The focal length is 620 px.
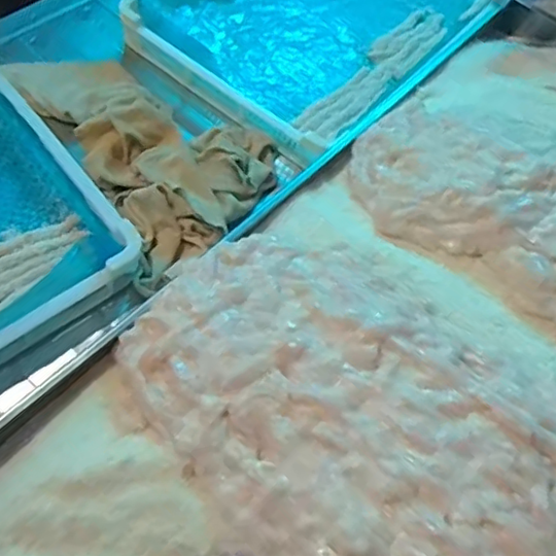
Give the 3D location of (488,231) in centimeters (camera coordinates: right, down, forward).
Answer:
(20.0, -4.8, 63.0)

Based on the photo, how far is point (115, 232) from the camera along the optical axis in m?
0.647

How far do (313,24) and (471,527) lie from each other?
0.738 meters

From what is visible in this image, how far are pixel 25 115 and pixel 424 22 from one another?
63.8 centimetres

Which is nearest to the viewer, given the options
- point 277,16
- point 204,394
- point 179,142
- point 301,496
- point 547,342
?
point 301,496

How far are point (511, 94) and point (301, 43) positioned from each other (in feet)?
1.015

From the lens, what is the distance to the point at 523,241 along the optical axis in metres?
0.623

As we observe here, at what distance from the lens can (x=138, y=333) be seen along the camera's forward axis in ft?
1.853

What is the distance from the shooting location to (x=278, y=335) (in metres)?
0.544

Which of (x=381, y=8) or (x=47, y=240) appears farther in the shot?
(x=381, y=8)

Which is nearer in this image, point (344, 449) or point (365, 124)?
point (344, 449)

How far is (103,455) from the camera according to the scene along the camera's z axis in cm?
51.9

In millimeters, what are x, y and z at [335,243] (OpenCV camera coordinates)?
(55, -37, 639)

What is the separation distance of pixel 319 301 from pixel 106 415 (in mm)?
214

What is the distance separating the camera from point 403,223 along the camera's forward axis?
0.650 meters

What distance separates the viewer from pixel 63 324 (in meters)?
0.631

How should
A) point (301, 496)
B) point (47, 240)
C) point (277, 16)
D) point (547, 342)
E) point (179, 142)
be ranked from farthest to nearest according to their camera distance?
point (277, 16) > point (179, 142) > point (47, 240) > point (547, 342) > point (301, 496)

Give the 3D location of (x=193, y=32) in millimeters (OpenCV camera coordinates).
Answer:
(-125, -363, 870)

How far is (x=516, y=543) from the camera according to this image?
0.473m

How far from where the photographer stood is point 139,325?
22.36 inches

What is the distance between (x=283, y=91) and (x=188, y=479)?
56.2cm

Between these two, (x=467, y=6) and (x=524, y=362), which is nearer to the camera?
(x=524, y=362)

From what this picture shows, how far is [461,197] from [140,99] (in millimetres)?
404
